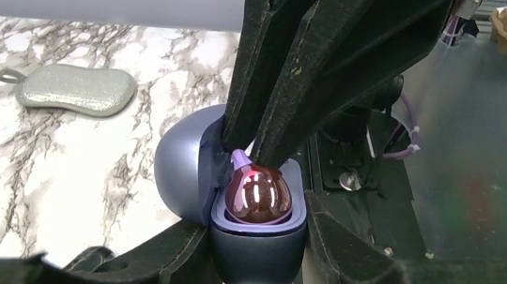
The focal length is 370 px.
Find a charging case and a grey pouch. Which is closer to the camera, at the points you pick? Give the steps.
Charging case: at (256, 256), depth ≈ 9.5 cm
Grey pouch: at (94, 92), depth ≈ 50.9 cm
Depths: 9.5 < 50.9
Answer: charging case
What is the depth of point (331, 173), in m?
0.466
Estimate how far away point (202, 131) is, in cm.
9.9
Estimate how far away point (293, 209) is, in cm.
10.5
